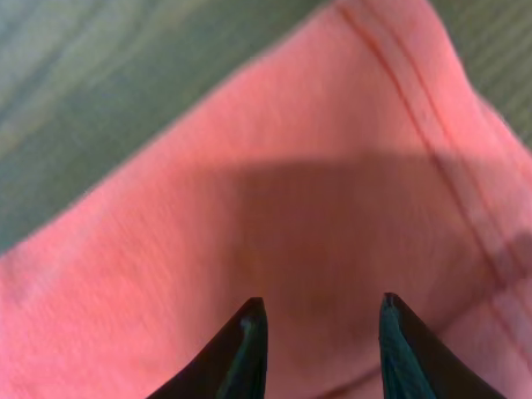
Operator: For alignment with the fabric at pixel (342, 185), what lateral step should the arm take in millimeters? Tell me briefly.
Robot: Estimate: 7 millimeters to the right.
Operator: i need the depth for the fabric at pixel (342, 185)
Report lengths in millimeters. Answer in a sentence.
Robot: I'd estimate 116 millimeters.
Operator: you need to point at the fabric at pixel (342, 185) - up or down in your camera picture? Tell me briefly.
Robot: Direction: up.
